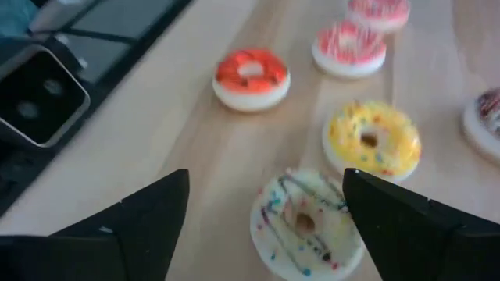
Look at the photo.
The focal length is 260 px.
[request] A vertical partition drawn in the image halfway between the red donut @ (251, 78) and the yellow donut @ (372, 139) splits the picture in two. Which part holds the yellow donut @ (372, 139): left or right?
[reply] Right
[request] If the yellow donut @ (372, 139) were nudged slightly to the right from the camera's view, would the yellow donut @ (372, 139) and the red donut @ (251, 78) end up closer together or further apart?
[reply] Further apart
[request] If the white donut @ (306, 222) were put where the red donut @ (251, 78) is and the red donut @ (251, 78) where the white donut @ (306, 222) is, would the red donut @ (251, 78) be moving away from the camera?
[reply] No
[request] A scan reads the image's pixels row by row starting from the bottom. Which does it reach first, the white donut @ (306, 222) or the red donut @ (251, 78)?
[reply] The white donut
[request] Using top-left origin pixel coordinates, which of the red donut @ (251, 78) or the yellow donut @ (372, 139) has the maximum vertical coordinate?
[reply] The yellow donut
